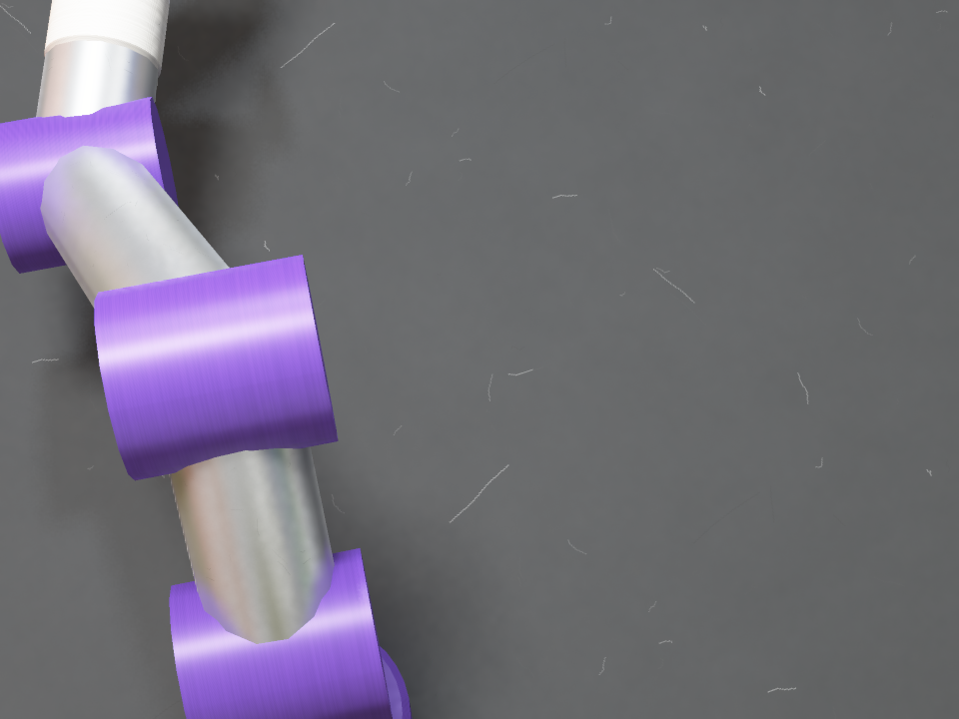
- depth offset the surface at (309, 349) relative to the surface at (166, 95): -0.407 m
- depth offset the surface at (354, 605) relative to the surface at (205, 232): -0.302 m
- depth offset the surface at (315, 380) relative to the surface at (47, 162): -0.192 m
